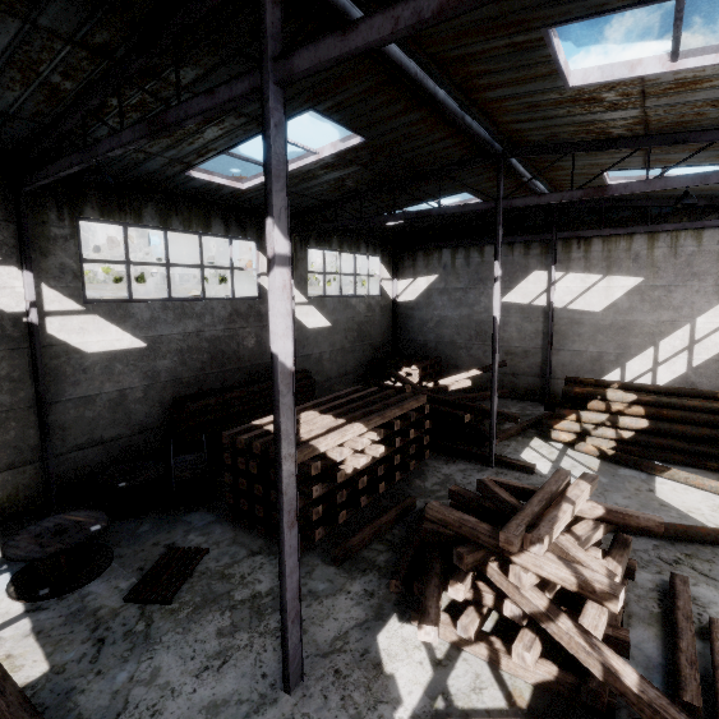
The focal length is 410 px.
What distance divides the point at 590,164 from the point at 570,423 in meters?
7.83

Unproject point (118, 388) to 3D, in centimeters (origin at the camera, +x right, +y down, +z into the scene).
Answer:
(-637, 75, 1104)

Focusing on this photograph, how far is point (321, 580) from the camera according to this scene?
7390 millimetres

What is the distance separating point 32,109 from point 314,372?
39.4 feet

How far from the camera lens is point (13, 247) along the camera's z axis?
898 centimetres

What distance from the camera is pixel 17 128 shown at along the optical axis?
24.7ft

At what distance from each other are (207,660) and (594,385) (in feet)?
43.0

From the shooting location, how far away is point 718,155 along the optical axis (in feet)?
31.1

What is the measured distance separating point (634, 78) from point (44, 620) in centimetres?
1270

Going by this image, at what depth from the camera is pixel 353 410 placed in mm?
10843

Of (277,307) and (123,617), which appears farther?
(123,617)

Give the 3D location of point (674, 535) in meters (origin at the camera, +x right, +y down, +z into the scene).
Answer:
(6.28, 3.49, 8.12)

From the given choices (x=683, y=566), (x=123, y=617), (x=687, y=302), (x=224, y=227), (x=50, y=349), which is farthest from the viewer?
(x=687, y=302)

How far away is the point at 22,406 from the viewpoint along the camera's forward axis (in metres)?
9.43

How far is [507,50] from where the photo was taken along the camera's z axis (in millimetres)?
5842

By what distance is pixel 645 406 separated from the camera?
12307mm

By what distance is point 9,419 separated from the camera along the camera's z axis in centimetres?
927

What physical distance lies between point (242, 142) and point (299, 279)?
24.5 ft

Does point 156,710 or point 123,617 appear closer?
point 156,710

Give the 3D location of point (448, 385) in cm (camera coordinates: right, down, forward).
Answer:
(355, 98, 1612)

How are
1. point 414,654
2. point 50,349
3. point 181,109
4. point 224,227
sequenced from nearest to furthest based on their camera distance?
1. point 181,109
2. point 414,654
3. point 50,349
4. point 224,227

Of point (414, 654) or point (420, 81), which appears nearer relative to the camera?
point (414, 654)

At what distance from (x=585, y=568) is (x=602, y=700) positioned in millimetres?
1379
